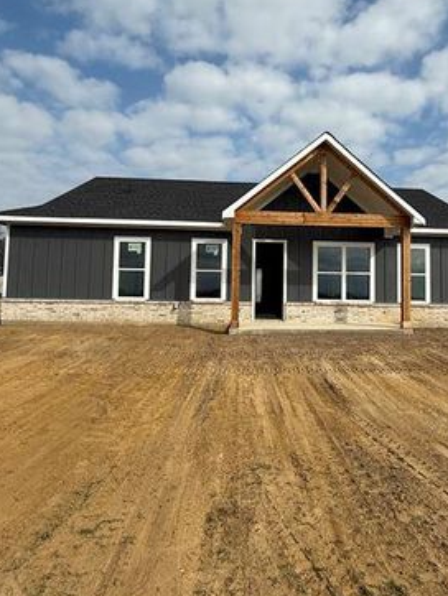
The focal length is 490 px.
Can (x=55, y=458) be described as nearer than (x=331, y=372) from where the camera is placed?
Yes

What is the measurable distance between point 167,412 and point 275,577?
3.67 meters

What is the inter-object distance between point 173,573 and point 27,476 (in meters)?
2.10

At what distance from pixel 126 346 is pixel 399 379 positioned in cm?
626

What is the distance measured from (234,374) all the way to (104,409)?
103 inches

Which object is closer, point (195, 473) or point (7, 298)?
point (195, 473)

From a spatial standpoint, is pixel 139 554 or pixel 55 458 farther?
pixel 55 458

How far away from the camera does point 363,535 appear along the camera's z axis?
345 cm

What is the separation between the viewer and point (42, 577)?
322 centimetres

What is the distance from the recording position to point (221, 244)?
15.5 metres

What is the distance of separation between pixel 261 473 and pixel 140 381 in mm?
4190

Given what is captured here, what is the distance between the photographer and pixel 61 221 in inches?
604

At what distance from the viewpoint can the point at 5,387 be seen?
8069 millimetres

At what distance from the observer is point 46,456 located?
5158 mm

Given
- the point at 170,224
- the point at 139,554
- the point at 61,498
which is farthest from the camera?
the point at 170,224

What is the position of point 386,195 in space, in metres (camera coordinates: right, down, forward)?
(4.61, -2.93, 13.20)

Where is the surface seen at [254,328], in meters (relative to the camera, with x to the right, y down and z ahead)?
(0.90, 0.83, 13.75)

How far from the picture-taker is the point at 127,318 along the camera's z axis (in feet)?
50.8

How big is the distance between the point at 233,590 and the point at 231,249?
12.9m

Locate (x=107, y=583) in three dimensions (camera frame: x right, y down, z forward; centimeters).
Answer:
(-67, 168, 312)

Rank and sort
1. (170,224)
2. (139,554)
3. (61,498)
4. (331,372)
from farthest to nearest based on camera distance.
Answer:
(170,224)
(331,372)
(61,498)
(139,554)

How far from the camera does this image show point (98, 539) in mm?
3598

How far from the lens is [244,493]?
13.7 feet
